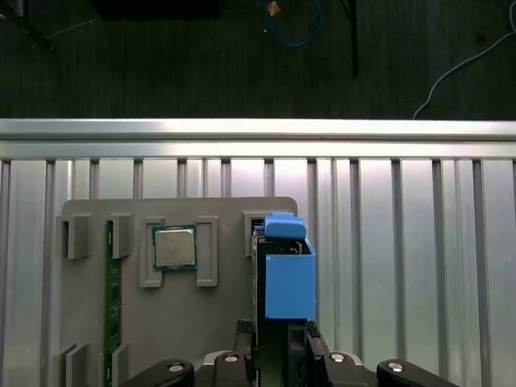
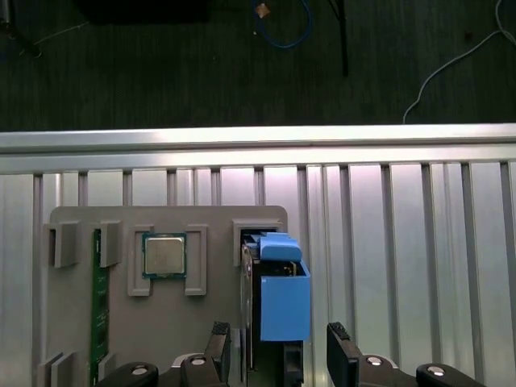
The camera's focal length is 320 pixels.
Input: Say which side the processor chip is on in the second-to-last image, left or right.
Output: Left.
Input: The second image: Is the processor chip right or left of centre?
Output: Left.
